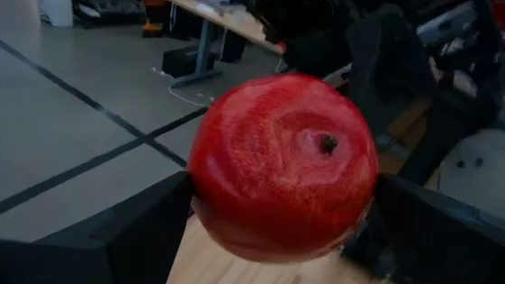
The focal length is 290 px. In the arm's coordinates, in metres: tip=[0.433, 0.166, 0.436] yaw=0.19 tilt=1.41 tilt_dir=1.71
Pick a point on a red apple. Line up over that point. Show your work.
Red apple: at (283, 164)
Where the gripper would land: (289, 187)
Error right in the image ≈ -0.008 m
Error up in the image ≈ -0.010 m (as if seen from straight overhead; perspective puts the point's pixel above the landing spot)
Image right, in the arm's axes = (cos(yaw), sin(yaw)) = (cos(0.19), sin(0.19)) = (0.982, 0.189)
Image up, in the arm's axes = (-sin(yaw), cos(yaw)) = (-0.189, 0.982)
Move = error right × image right + error up × image up = -0.008 × (0.982, 0.189) + (-0.010) × (-0.189, 0.982) = (-0.006, -0.011) m
New position = tip + move = (0.433, 0.166) + (-0.006, -0.011) = (0.427, 0.155) m
Length of the move = √((-0.006)² + (-0.011)²) = 0.013 m
Lined up already (within 0.02 m)? 0.013 < 0.02, so yes
